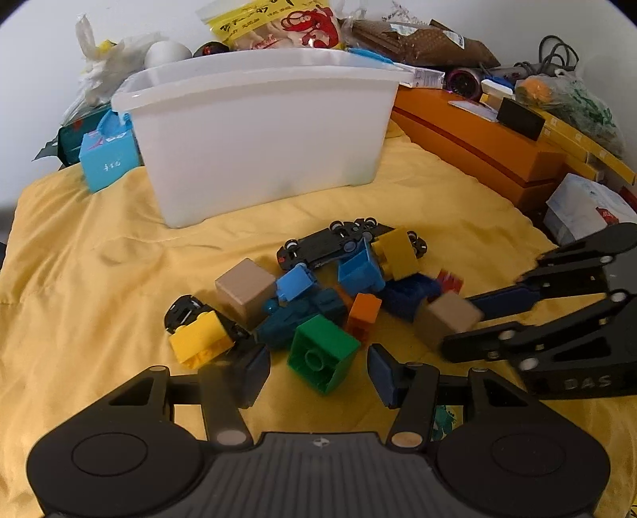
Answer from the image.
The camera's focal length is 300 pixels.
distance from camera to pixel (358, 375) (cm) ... 17.5
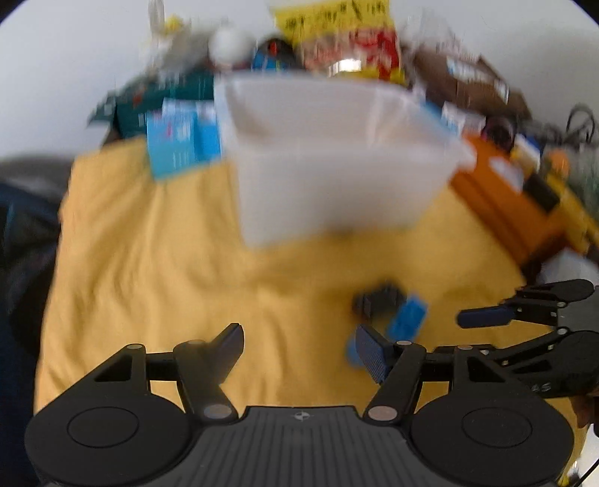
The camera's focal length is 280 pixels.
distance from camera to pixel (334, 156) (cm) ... 20.5
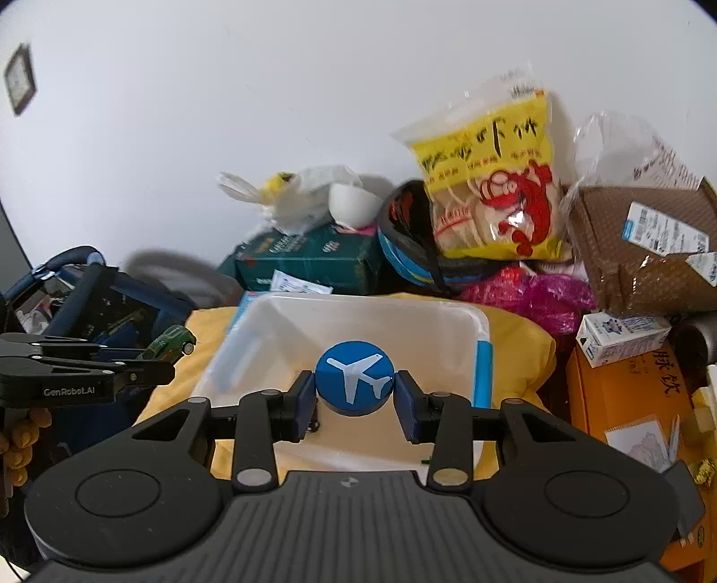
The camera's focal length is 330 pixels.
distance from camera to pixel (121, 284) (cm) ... 69.4
